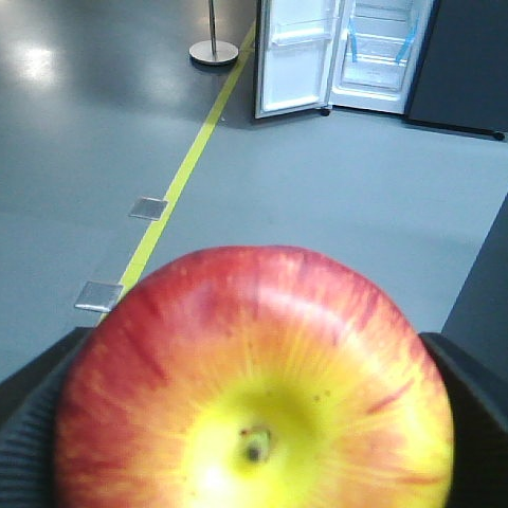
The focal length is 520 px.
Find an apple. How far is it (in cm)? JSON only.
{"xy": [253, 382], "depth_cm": 8.9}
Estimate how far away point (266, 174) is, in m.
2.145
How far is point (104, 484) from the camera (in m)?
0.082
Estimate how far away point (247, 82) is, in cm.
273.4
